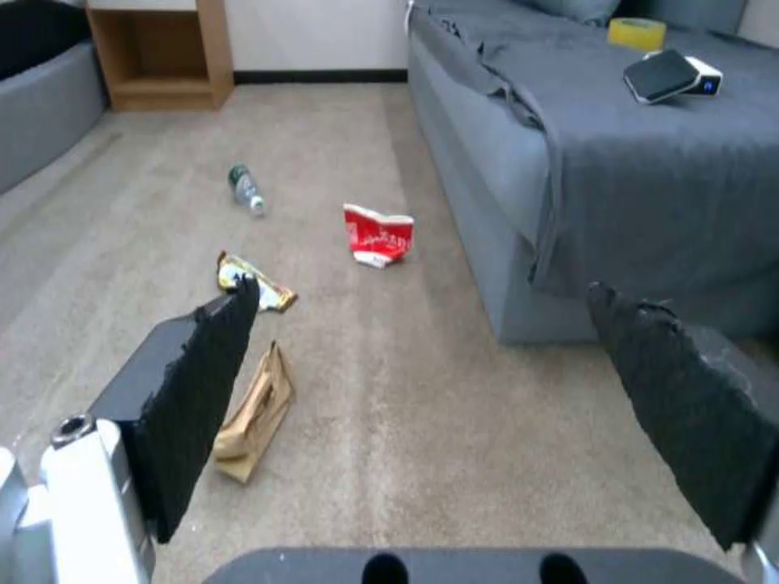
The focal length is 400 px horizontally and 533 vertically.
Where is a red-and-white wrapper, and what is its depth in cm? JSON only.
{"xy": [377, 236], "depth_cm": 87.2}
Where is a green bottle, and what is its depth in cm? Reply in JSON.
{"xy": [245, 187], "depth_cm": 102.5}
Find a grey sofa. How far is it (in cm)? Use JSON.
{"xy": [633, 186], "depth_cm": 51.9}
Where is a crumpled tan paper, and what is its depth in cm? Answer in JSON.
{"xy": [256, 410], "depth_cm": 52.6}
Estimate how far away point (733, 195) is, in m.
0.54
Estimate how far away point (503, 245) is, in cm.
65.7
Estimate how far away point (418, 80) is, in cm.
144.0
